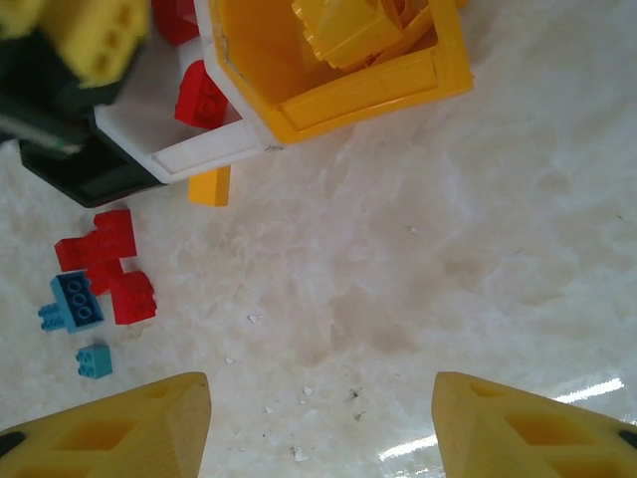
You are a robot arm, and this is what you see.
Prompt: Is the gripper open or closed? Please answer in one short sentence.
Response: The gripper is open.

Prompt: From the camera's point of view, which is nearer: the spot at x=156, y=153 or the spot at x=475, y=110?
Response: The spot at x=475, y=110

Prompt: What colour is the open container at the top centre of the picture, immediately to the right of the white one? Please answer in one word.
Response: Yellow

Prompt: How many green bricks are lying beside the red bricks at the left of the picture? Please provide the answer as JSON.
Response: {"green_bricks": 0, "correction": "The bricks lying beside the red ones are blue, not green."}

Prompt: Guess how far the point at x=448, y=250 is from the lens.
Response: About 23.9 cm

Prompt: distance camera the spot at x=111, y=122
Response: About 27.6 cm

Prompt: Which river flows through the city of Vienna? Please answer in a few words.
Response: The Danube River

